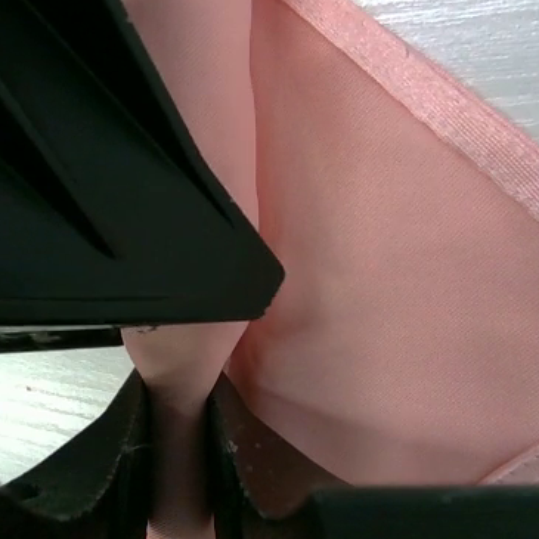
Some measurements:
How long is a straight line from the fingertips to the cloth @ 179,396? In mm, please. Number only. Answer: 21
